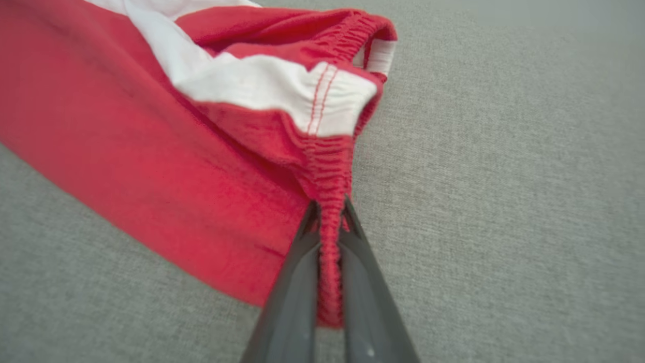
Question: Depth difference? pixel 45,92 vs. pixel 55,251.
Answer: roughly 2.8 centimetres

Question: Pick the farther one: pixel 447,92 or pixel 158,346.
Answer: pixel 447,92

Question: what depth is pixel 603,92 at
Answer: roughly 18.6 centimetres

Question: Can you tell how far pixel 404,249 is from the camera?
Answer: roughly 11.2 centimetres

Question: How far back from the lens is pixel 82,13?
Answer: roughly 14.2 centimetres

